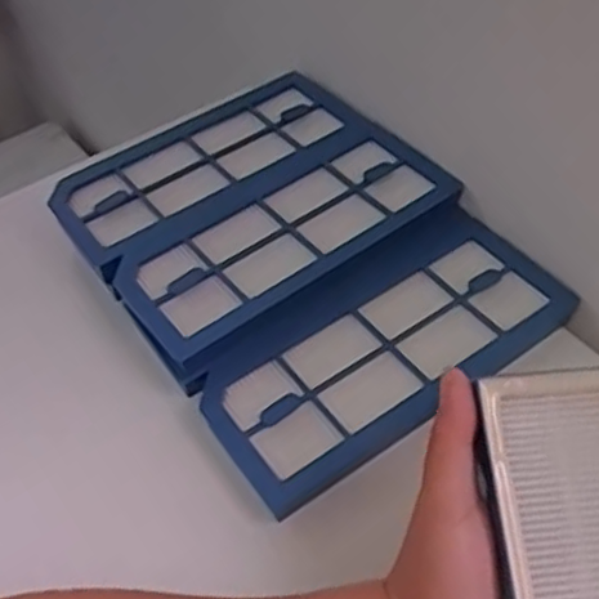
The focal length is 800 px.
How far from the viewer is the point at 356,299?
461mm

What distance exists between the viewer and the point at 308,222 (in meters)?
0.484

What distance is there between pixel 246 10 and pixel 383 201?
109.7 cm

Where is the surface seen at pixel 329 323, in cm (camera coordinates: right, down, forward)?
(1.7, 1.4, 45.4)

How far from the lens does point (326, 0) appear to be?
55.26 inches

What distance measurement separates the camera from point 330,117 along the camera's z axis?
22.01 inches

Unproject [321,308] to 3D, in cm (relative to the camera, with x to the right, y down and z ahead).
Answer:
(1.2, 0.5, 45.1)

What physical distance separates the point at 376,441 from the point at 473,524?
11.4 centimetres

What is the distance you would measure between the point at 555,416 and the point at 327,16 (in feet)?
4.153

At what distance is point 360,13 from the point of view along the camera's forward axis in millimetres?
1387

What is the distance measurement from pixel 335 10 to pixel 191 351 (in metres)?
1.128

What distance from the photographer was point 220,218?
1.597 ft

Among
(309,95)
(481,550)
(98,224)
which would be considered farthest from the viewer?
(309,95)

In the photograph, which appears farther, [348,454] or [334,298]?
[334,298]

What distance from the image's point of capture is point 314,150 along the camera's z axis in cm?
52.1

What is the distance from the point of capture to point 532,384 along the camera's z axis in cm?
30.7

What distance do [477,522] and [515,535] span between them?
0.014m

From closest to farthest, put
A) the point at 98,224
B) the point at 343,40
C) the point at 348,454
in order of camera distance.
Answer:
the point at 348,454, the point at 98,224, the point at 343,40

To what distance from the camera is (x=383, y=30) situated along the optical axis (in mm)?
1410

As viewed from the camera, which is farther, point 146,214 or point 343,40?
point 343,40

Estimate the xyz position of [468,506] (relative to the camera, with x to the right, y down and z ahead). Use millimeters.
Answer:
(60, 74, 293)

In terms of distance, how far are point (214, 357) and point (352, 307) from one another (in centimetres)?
8.6

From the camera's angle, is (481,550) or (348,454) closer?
(481,550)
